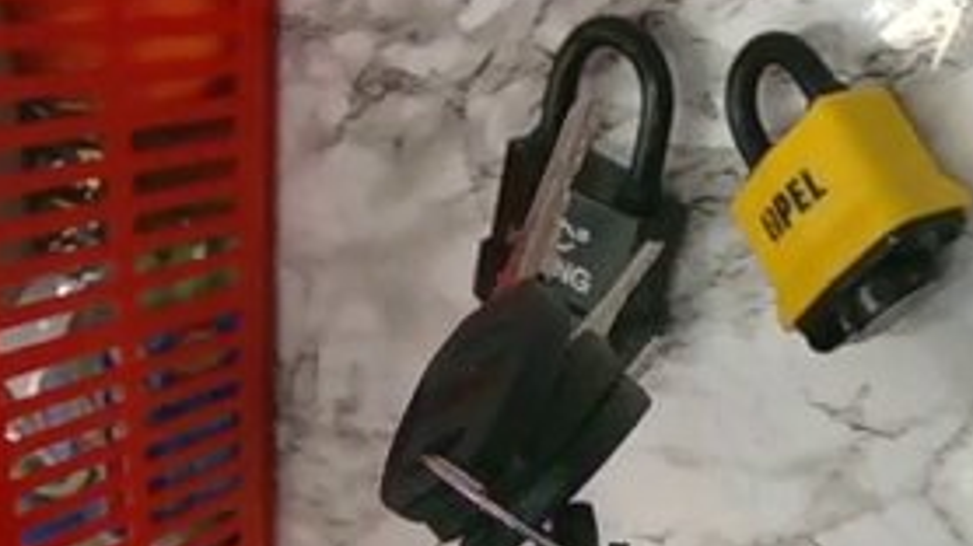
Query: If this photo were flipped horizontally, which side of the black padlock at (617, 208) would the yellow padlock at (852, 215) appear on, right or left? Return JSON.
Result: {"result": "left"}
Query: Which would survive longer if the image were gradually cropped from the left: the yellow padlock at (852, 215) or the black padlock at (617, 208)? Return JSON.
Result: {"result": "the yellow padlock"}
